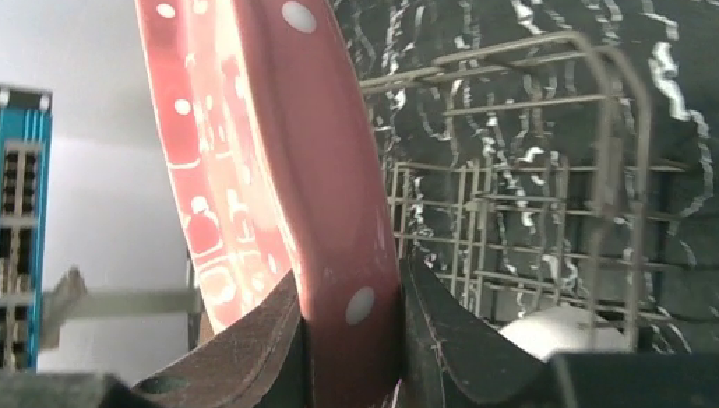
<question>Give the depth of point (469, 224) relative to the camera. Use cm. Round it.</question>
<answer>Around 49 centimeters.</answer>
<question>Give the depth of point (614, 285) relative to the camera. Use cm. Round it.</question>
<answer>Around 38 centimeters.</answer>
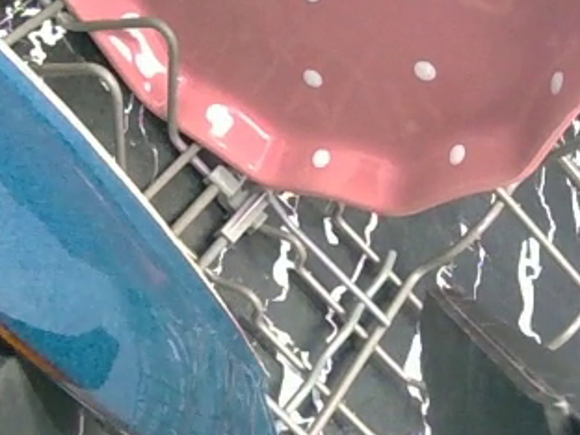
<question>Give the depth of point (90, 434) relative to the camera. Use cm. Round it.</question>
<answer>Around 25 centimeters.</answer>
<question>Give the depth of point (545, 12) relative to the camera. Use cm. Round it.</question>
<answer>Around 20 centimeters.</answer>
